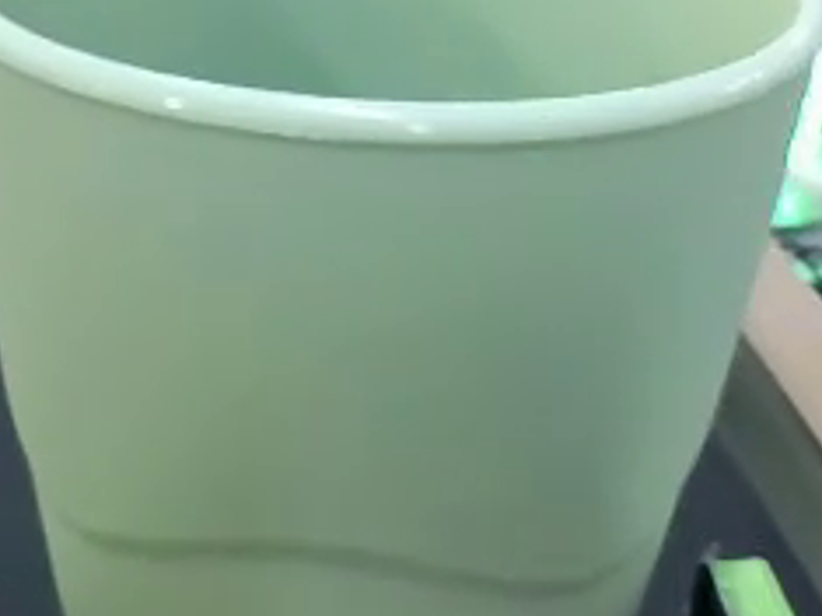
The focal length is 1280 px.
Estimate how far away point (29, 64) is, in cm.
9.1
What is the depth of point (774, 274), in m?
0.356
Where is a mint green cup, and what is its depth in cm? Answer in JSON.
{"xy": [379, 141], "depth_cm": 8.0}
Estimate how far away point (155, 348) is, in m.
0.096
